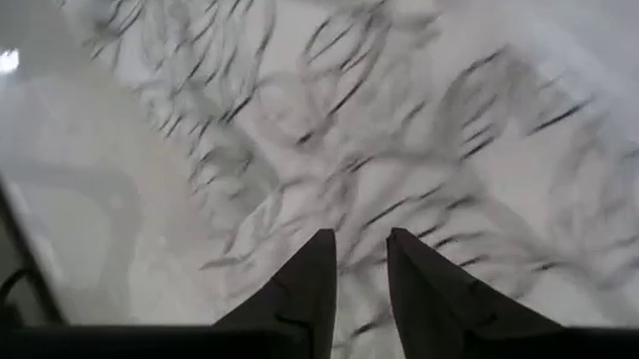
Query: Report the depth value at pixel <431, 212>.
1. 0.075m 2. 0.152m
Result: 2.
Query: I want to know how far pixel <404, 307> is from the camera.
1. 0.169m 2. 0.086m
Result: 2.
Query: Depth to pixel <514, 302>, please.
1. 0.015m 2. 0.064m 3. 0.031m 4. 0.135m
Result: 2.
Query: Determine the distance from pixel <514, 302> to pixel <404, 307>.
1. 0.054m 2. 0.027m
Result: 2.
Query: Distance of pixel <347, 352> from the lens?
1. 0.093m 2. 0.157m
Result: 2.
